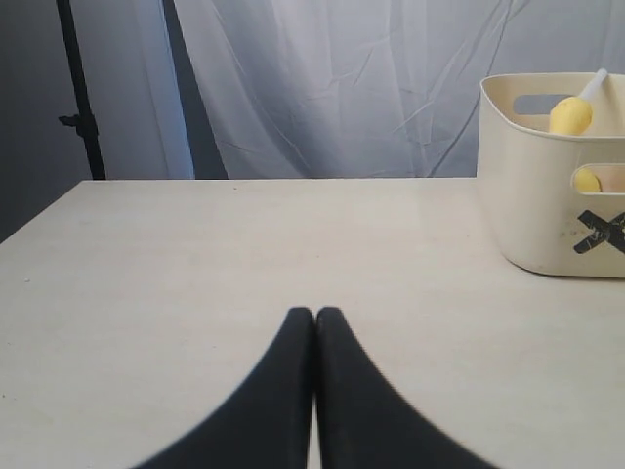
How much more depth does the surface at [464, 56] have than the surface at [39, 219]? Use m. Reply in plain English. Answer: Just about 0.117 meters.
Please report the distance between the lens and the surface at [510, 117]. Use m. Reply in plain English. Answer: Depth: 0.617 meters.
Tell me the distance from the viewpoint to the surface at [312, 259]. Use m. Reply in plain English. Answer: Close to 0.512 meters.
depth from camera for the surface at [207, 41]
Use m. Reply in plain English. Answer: 0.861 meters from the camera.
